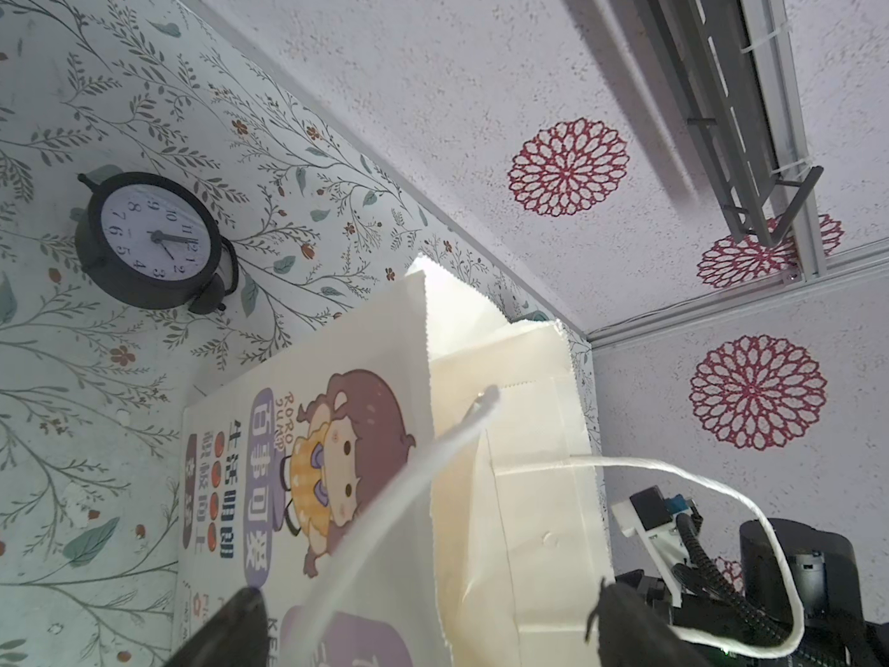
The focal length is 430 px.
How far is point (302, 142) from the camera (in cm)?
48.7
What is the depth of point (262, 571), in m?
0.206
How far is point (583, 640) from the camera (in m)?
0.208
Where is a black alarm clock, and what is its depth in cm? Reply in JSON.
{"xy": [149, 243], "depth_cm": 31.6}
